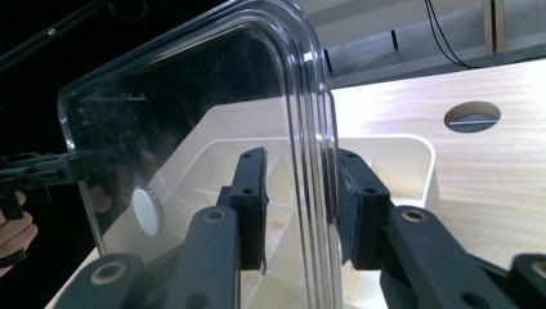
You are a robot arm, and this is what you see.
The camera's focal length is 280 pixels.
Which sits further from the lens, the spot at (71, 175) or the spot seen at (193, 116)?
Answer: the spot at (71, 175)
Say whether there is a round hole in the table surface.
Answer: Yes, there is a round hole in the table surface.
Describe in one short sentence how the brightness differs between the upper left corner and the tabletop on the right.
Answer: The upper left corner is very dark, while the tabletop on the right is brightly lit.
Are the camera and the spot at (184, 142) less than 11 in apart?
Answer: yes
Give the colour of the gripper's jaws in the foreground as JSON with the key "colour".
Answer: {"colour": "black"}
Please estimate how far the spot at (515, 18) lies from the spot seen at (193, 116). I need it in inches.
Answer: 63.3 in
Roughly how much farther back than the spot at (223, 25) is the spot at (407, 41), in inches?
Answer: 57.3 in
